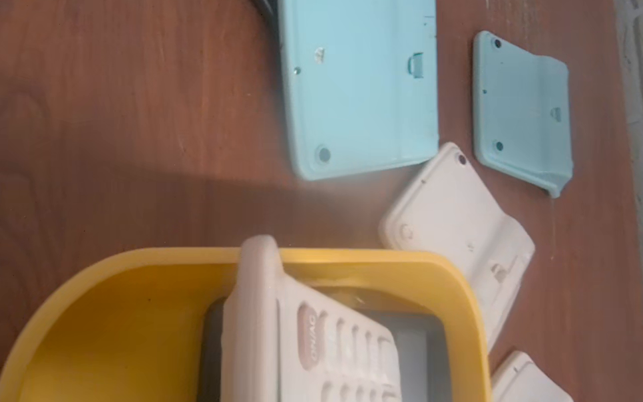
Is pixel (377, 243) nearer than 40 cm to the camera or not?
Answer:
Yes.
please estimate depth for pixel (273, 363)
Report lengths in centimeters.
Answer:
9 cm.
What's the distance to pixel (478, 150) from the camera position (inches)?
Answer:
16 in.
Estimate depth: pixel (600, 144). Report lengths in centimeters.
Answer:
62 cm.
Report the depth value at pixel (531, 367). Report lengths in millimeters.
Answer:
401 mm.
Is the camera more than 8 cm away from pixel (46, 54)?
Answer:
Yes.
